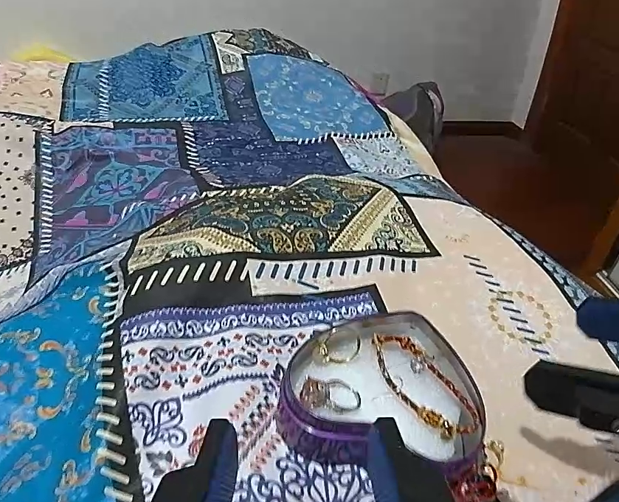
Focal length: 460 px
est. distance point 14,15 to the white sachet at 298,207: not found
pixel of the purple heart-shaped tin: 329,435
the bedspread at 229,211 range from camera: 13.4 in
